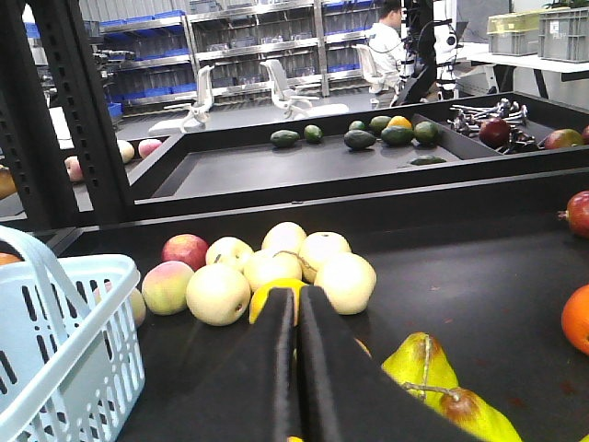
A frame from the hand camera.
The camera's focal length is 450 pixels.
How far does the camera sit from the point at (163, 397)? 52.0 centimeters
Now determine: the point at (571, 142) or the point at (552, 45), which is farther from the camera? The point at (552, 45)
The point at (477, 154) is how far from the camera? 111.7 centimeters
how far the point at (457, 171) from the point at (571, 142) 31.6 centimeters
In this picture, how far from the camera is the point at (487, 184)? 81.3 centimeters
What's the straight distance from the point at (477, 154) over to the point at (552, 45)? 153.5 centimeters
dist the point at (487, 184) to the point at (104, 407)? 68.7 centimeters
